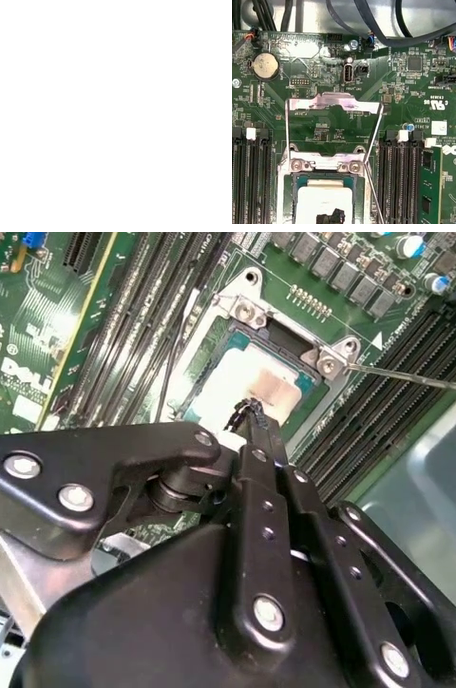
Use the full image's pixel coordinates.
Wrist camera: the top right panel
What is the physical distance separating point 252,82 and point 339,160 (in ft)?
0.31

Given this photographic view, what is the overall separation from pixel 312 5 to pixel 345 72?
0.244ft

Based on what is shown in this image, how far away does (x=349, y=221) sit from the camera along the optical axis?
0.19m

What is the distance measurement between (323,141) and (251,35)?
9.8 cm

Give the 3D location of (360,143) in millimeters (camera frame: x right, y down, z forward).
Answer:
(13, 26, 203)

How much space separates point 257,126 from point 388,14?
0.15 m

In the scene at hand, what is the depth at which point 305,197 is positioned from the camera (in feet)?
0.61

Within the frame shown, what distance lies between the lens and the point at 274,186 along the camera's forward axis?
0.616 feet

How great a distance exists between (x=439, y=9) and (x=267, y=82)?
168mm

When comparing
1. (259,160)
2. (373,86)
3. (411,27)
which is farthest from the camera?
(411,27)

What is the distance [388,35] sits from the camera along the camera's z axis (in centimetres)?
22.8

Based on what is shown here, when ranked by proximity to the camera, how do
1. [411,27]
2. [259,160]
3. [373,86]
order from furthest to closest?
1. [411,27]
2. [373,86]
3. [259,160]

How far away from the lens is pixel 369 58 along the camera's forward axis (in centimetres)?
20.9

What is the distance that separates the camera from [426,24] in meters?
0.23

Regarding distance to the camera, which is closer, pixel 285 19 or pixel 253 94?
pixel 253 94

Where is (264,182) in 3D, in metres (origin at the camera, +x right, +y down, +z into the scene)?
(-0.063, 0.056, 0.185)

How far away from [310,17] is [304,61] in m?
0.05

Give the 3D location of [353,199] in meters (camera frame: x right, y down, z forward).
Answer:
(0.007, 0.071, 0.196)

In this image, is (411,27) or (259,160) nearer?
(259,160)

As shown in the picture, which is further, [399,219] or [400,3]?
[400,3]

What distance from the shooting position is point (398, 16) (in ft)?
0.73

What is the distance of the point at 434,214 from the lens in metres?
0.18

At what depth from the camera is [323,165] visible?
0.19 meters
